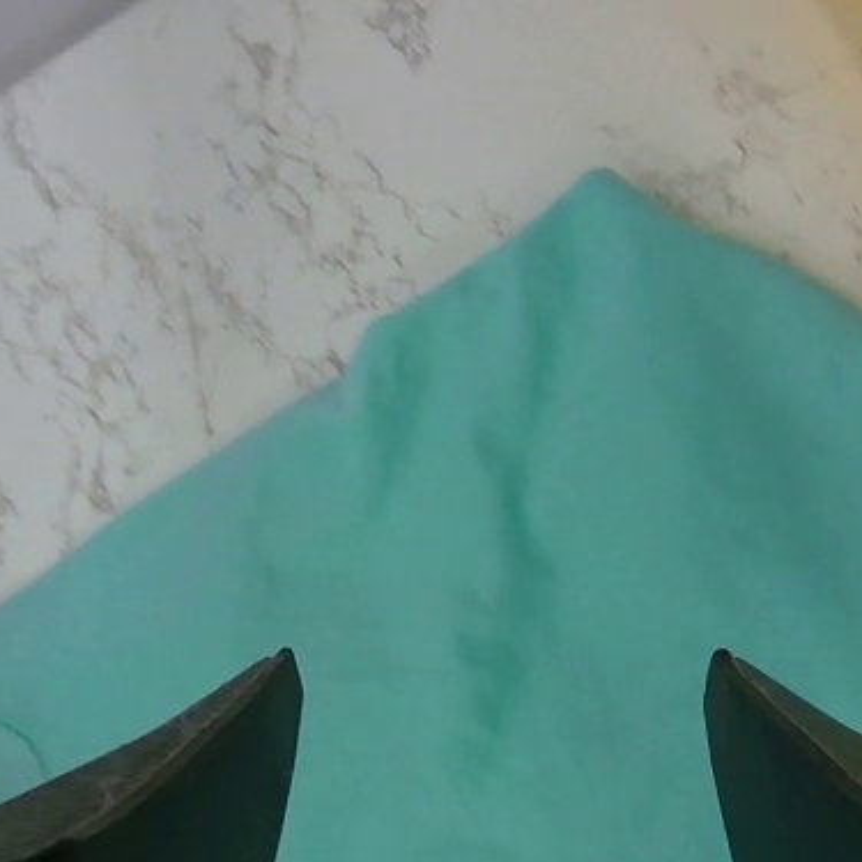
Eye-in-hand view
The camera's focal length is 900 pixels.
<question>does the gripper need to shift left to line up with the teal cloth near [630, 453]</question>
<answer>No.</answer>
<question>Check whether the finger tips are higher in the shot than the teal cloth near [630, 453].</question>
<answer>No.</answer>
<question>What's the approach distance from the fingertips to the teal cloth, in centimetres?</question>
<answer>17.4 cm.</answer>
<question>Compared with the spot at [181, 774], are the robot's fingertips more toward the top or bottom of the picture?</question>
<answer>Top.</answer>
